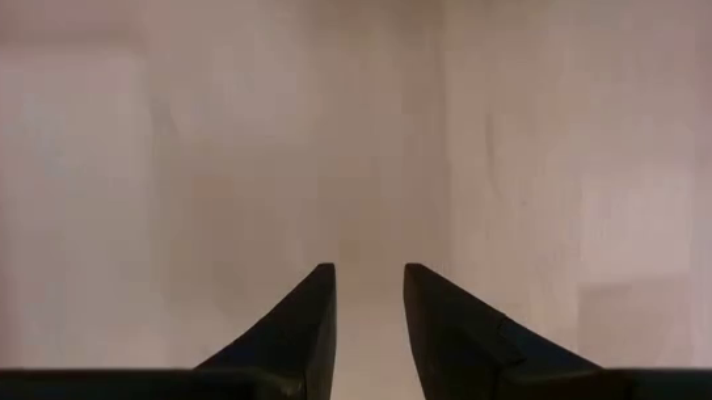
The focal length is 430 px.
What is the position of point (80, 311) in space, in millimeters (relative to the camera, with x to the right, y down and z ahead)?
(-80, 32, 118)

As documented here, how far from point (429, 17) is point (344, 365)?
0.112 metres

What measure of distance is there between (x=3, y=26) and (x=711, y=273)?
9.57 inches

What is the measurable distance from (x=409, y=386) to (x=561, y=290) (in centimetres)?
6.2

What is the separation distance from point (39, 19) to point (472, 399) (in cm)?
14.0

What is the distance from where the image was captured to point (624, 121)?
14.9 centimetres

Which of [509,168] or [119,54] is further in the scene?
[509,168]

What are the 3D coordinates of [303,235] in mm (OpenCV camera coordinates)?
(-16, 11, 130)

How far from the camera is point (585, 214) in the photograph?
0.149 metres

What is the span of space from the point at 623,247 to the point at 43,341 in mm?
189

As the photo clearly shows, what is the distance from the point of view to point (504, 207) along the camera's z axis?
0.468ft

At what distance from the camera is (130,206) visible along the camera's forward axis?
0.120 meters

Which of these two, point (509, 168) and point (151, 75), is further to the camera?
point (509, 168)

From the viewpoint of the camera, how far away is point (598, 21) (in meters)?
0.145

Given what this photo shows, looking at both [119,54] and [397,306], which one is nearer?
[119,54]

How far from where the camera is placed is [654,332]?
158 mm

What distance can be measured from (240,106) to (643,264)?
148mm

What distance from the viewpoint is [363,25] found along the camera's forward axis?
130 millimetres

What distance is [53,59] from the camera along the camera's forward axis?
4.47 inches

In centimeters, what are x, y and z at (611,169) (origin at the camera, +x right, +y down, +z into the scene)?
(8.8, -1.0, 14.9)

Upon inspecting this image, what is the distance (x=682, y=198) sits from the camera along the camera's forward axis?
0.512 feet
